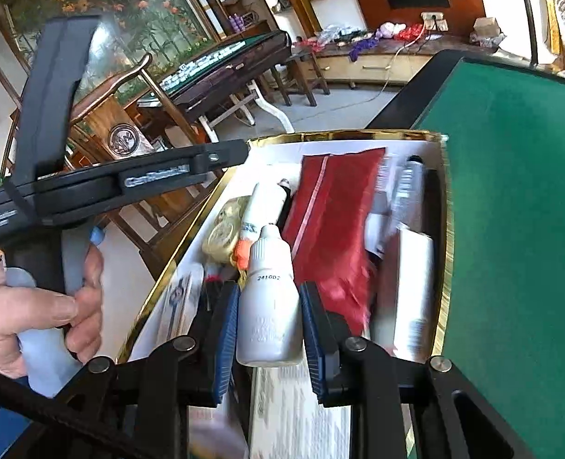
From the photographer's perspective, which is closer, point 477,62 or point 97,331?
point 97,331

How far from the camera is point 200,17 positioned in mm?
2268

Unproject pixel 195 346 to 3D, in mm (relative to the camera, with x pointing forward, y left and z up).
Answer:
(75, 25, -34)

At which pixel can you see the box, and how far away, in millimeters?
[342,137], 290 millimeters

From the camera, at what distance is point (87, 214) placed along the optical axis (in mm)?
95

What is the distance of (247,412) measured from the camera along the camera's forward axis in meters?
0.140

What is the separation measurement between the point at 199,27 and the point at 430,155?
10.051ft

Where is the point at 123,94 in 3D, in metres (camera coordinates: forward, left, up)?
(2.131, 1.472, 1.250)

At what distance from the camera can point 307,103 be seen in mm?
2154

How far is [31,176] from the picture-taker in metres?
0.079

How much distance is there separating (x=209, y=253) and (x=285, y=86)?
2373 mm

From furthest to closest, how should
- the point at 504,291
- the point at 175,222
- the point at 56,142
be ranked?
the point at 175,222 → the point at 504,291 → the point at 56,142

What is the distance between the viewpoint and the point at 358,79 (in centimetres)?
191.8

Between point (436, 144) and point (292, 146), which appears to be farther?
point (292, 146)

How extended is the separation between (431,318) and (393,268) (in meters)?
0.042

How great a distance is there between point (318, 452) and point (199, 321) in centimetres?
9.7

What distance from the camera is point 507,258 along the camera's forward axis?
17.3cm

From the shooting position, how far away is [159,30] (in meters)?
2.078

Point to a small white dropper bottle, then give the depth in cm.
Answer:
(268, 313), 10.1 cm
